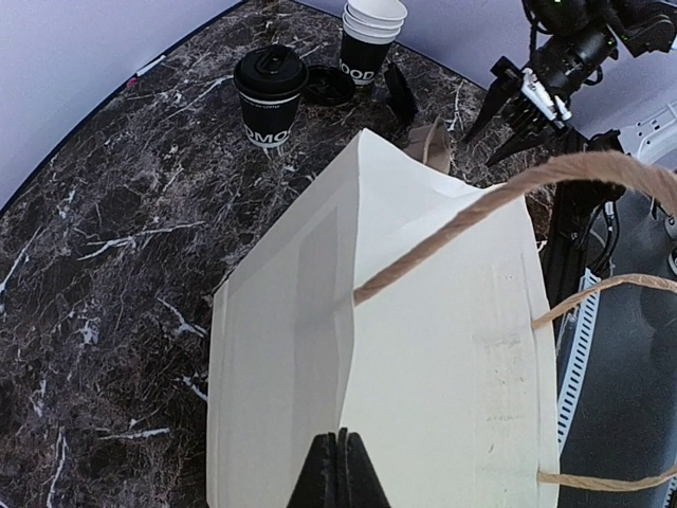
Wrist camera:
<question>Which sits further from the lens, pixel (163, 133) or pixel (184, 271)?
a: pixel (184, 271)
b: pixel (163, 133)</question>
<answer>b</answer>
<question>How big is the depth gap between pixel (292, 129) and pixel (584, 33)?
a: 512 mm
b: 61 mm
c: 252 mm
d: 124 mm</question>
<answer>c</answer>
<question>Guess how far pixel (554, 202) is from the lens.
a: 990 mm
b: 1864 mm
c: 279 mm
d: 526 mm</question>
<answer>d</answer>
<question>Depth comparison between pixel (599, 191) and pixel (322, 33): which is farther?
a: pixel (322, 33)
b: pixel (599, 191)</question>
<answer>a</answer>
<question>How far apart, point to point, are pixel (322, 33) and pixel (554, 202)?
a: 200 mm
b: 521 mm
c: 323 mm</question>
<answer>b</answer>
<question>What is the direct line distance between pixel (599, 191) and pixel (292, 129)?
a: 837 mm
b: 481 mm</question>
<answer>b</answer>
